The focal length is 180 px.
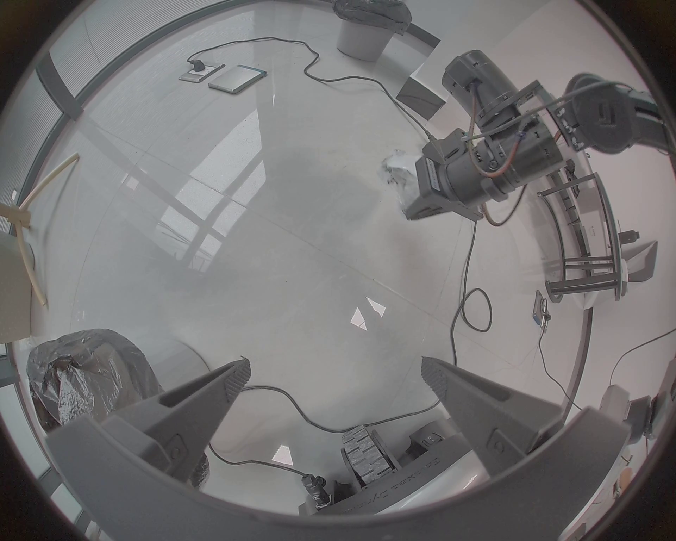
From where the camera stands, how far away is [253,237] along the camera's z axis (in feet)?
1.025

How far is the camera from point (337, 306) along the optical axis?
0.340 metres

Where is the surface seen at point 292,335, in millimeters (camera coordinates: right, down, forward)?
(-81, 116, 315)

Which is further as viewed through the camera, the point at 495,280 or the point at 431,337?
the point at 495,280

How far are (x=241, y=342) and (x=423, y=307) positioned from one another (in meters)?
0.381

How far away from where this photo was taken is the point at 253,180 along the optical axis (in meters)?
0.320

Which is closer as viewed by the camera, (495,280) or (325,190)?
(325,190)

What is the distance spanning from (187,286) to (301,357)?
249mm

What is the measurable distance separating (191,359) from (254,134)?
18.62 inches

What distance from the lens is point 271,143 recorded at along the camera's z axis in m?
0.334

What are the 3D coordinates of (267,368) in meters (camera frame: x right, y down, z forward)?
(-0.127, 0.179, 0.297)

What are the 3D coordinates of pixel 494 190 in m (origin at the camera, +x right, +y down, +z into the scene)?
(0.147, -0.076, 0.129)

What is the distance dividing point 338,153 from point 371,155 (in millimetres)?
84

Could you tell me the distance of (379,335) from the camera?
1.170ft

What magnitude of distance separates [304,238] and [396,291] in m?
0.216

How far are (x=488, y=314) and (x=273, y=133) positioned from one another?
2.484 ft

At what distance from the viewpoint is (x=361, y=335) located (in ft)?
1.138

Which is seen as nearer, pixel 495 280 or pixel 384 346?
pixel 384 346

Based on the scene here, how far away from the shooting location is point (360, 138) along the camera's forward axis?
0.391 meters

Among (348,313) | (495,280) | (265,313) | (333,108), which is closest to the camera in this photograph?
(265,313)

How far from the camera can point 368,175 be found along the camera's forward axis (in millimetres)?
385

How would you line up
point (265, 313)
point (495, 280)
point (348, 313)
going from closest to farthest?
point (265, 313), point (348, 313), point (495, 280)

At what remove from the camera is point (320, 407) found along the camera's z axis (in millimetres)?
312
